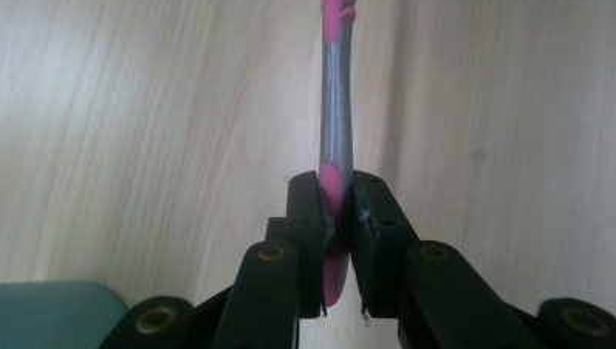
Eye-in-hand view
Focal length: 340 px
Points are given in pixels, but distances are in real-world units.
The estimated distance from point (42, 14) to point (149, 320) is 0.245 metres.
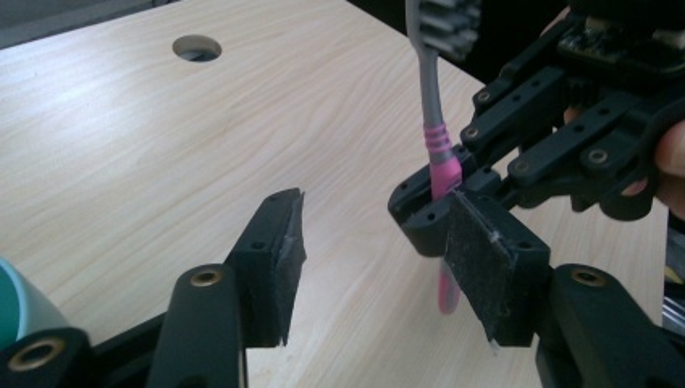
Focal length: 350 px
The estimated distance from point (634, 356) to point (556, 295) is 0.015 metres.
